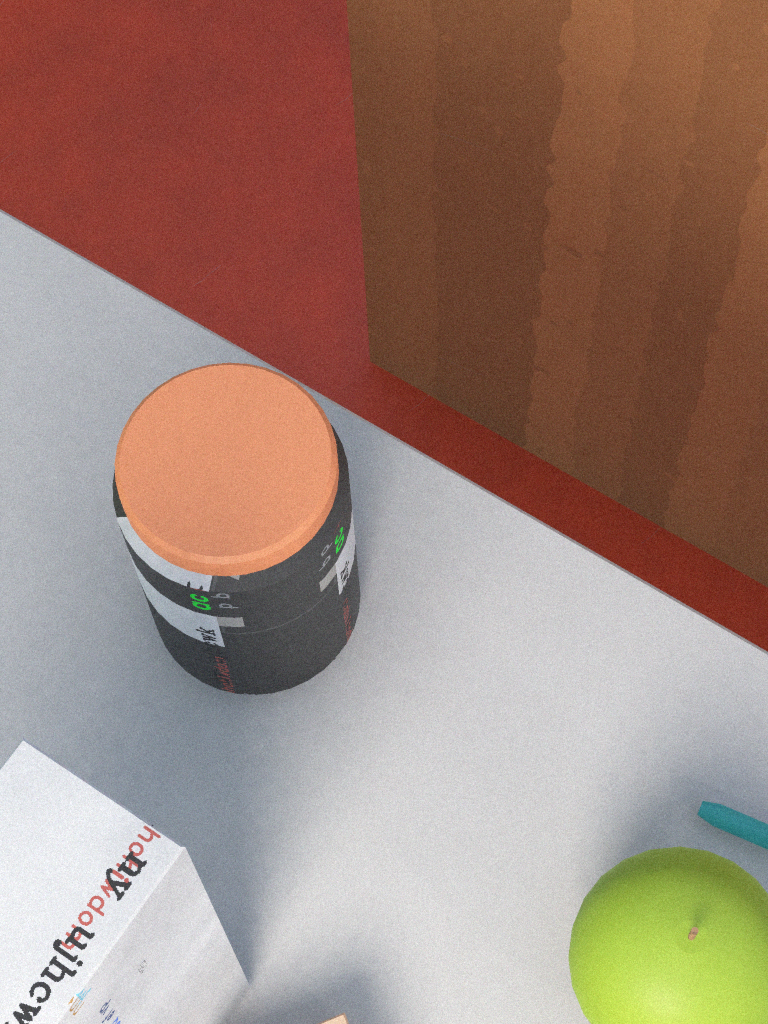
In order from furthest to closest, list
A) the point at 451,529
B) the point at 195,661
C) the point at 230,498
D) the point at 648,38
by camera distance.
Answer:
the point at 648,38
the point at 451,529
the point at 195,661
the point at 230,498

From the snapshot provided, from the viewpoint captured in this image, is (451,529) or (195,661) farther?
(451,529)

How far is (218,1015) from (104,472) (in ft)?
0.80

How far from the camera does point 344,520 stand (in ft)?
2.36

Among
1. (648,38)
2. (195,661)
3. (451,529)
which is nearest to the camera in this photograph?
(195,661)

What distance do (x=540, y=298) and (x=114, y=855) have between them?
0.95 metres

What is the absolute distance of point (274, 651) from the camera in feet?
2.50

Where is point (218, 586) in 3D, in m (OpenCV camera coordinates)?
(-0.059, 0.027, 0.702)

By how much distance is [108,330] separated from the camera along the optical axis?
884 mm

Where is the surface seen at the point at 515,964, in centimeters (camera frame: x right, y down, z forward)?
(5.1, 17.6, 76.4)

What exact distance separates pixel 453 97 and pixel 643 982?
0.76m

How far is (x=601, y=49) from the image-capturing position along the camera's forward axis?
1.17 m

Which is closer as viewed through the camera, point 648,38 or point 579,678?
point 579,678

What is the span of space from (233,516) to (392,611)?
0.15m

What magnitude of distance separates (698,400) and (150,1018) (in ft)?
2.95

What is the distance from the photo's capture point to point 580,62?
46.94 inches

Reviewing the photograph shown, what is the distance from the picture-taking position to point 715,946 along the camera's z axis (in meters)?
0.69

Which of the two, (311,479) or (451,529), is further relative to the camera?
(451,529)

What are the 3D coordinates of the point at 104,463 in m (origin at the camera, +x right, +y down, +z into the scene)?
(-0.122, -0.021, 0.857)

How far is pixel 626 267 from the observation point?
4.447 feet

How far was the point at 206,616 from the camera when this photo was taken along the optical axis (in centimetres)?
72.8

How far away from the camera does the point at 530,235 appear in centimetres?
139.6

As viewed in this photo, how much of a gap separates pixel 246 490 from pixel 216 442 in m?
0.02
